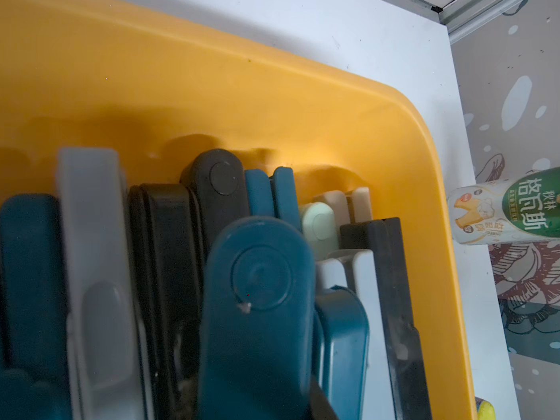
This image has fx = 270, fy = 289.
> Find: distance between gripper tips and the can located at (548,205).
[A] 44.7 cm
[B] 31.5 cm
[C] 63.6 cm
B
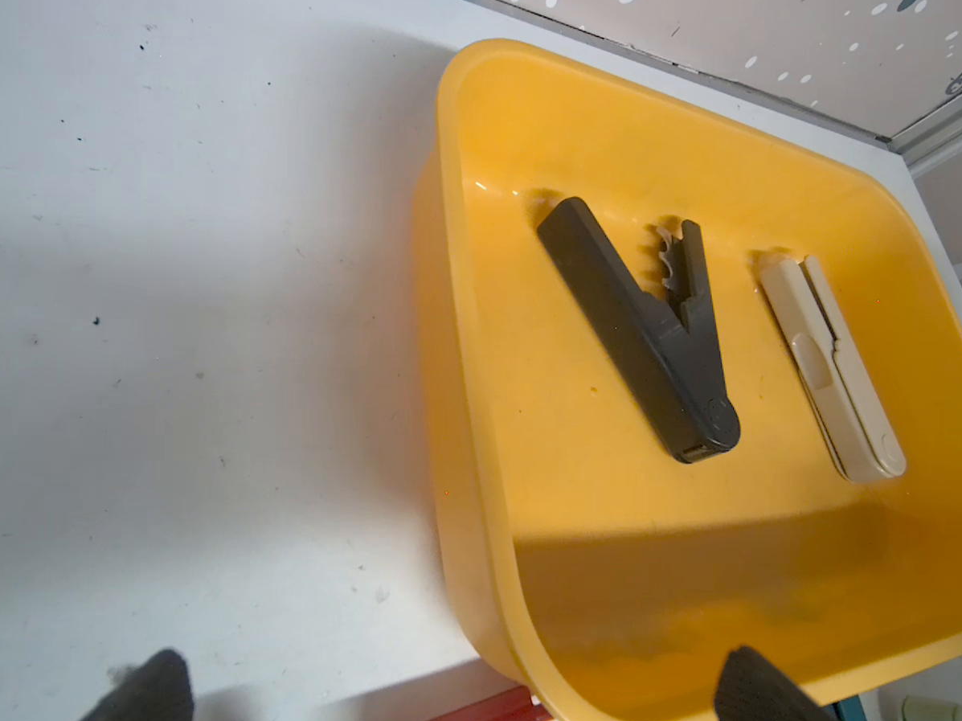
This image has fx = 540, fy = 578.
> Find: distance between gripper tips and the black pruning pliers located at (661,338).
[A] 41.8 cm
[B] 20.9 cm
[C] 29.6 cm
B
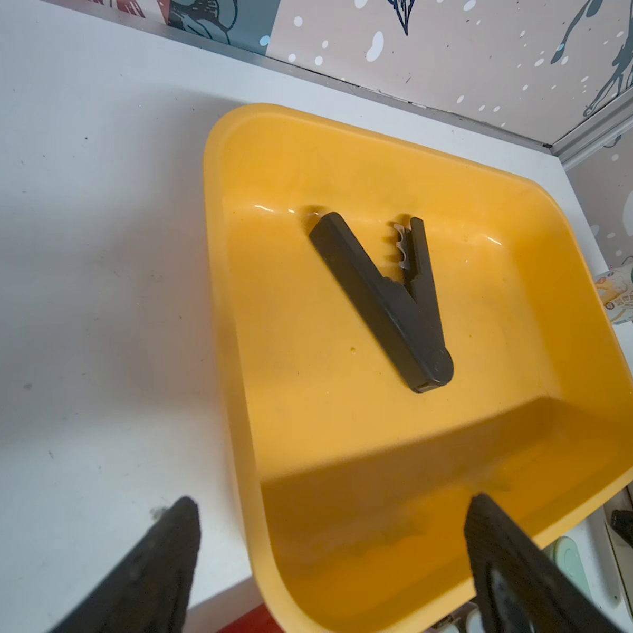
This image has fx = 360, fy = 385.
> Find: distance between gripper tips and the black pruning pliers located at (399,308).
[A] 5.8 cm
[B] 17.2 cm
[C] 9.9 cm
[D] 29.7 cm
B
